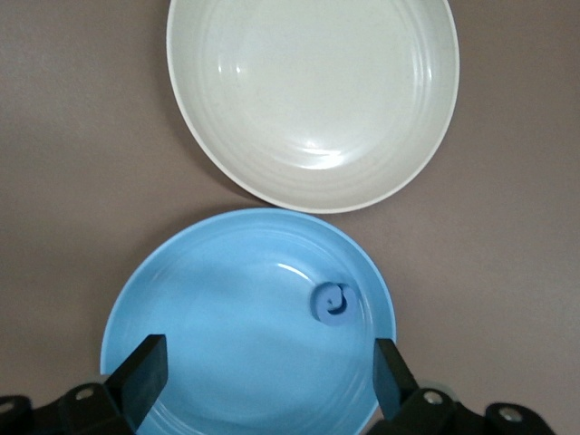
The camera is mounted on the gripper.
(1) Give me the in-plane correction for aiming the gripper at the blue plate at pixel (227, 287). Give it in cm.
Solution: About 3.5 cm left and 0.9 cm up.
(2) Is the blue plate beyond where the jaws end up after a 4 cm advance along their pointing direction?
Solution: yes
